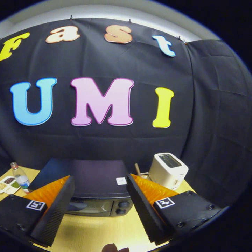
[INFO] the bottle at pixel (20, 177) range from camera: 10.4 inches
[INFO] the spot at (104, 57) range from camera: 22.0 inches
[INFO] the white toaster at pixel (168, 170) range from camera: 16.9 inches
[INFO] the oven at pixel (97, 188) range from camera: 10.5 inches
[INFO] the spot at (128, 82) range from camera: 24.9 inches
